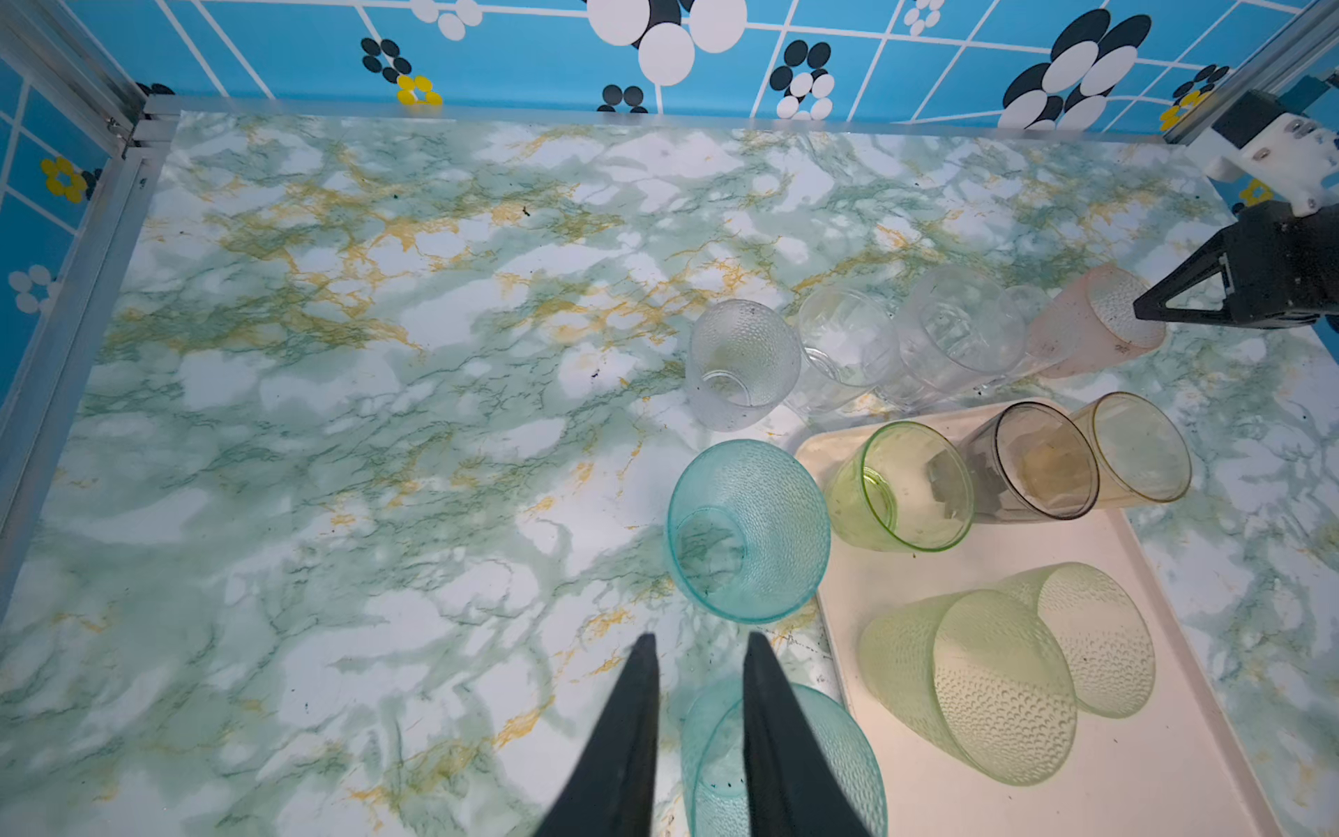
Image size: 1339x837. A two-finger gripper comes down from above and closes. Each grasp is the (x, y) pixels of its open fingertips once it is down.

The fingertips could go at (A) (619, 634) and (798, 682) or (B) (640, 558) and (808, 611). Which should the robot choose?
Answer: B

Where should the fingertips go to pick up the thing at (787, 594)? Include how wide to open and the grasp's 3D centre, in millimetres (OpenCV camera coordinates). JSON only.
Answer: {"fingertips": [[692, 449], [704, 637]], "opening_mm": 88, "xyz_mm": [0, 72, 244]}

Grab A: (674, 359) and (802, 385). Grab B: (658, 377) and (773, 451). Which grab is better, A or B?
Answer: A

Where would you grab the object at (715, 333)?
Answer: [[681, 335], [796, 404]]

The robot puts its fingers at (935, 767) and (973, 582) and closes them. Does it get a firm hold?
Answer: Yes

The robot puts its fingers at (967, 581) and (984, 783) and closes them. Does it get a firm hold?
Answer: Yes

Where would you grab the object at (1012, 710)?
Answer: [[957, 578], [972, 784]]

